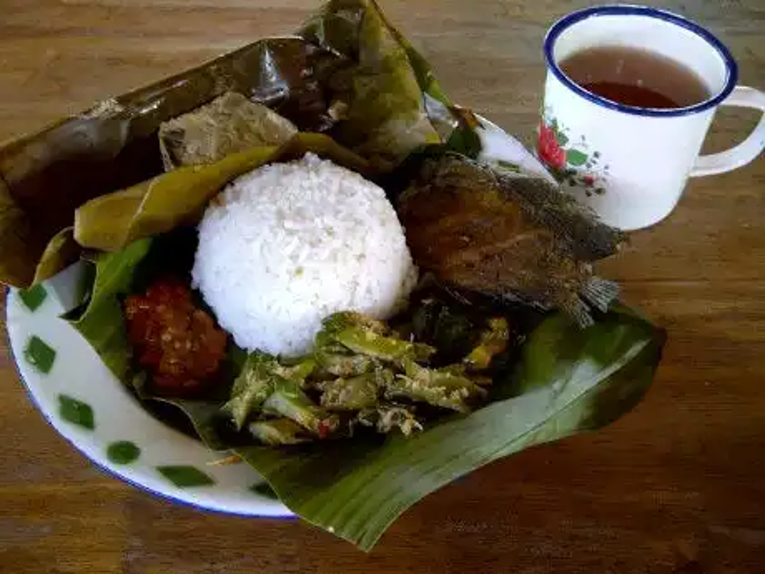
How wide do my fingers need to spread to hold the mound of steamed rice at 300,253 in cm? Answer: 9.4cm
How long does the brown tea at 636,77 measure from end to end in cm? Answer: 7.3cm
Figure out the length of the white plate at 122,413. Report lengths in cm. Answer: 22.2cm
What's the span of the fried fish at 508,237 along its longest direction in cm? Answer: 10.5cm
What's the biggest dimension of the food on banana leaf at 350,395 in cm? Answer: 12.1cm
